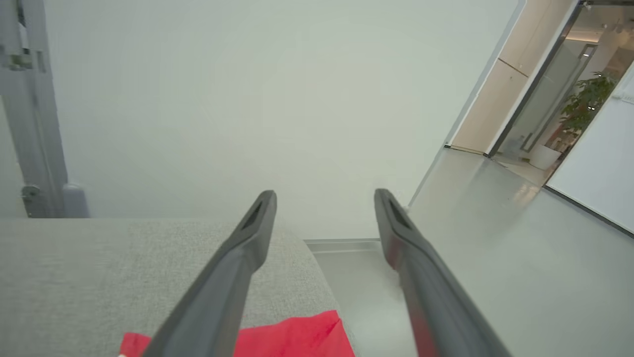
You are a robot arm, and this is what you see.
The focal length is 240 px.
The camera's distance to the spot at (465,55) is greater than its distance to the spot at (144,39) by 25 centimetres.
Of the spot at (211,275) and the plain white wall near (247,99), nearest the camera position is the spot at (211,275).
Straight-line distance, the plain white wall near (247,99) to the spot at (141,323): 45 centimetres.
